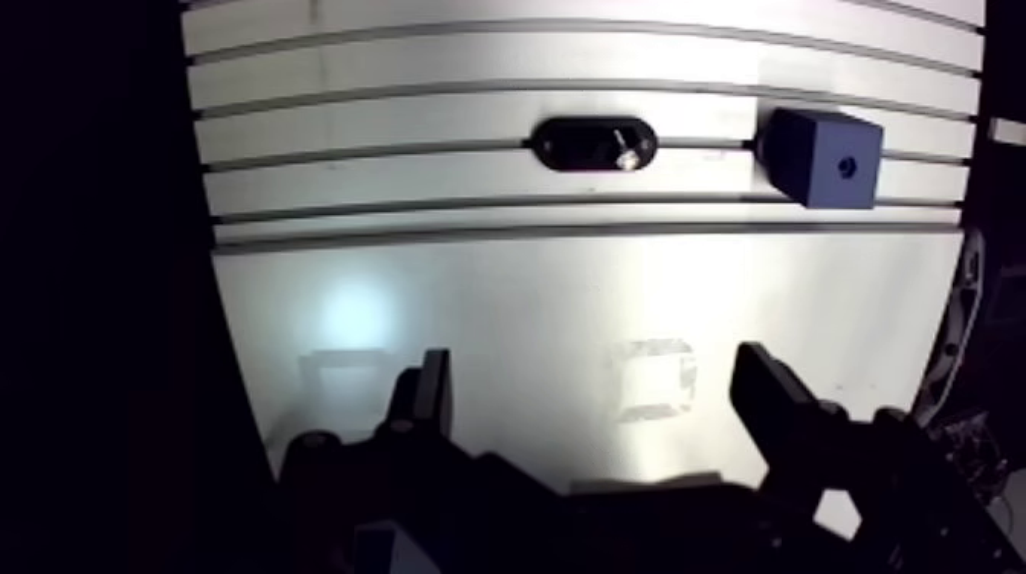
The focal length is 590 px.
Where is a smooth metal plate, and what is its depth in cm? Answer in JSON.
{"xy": [504, 306], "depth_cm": 53.0}
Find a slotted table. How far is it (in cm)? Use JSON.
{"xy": [458, 109], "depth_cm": 46.2}
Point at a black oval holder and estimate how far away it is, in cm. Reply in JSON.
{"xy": [576, 144], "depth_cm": 46.2}
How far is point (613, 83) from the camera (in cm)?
46.1
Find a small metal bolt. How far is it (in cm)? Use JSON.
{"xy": [623, 150], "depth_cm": 46.4}
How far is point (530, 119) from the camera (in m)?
0.468
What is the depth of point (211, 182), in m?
0.479
